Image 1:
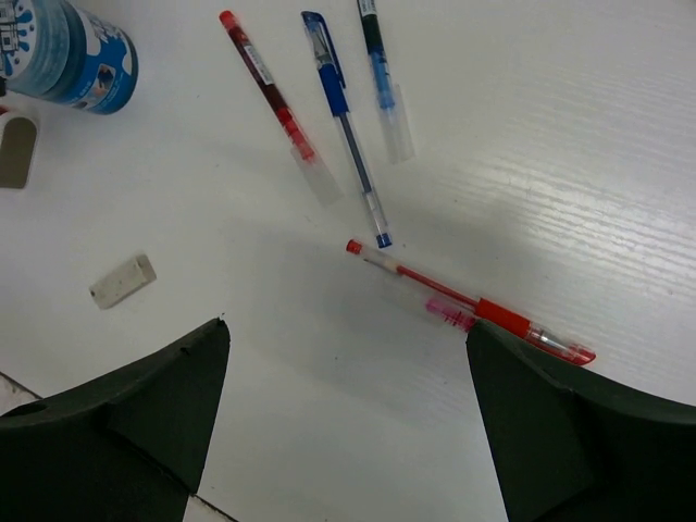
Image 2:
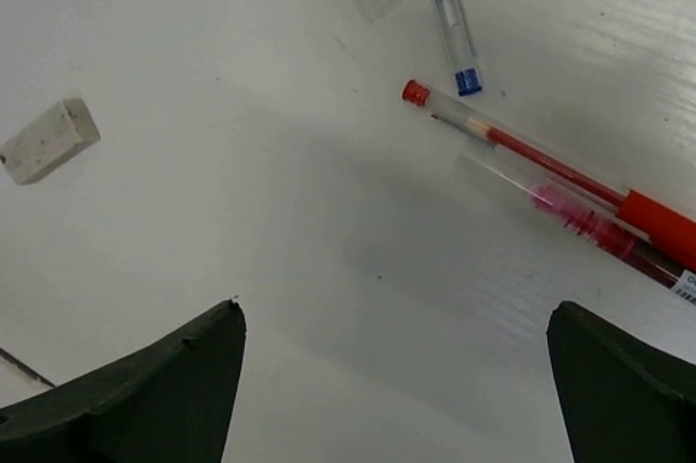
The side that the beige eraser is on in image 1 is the left.
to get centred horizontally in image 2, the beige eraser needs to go right.
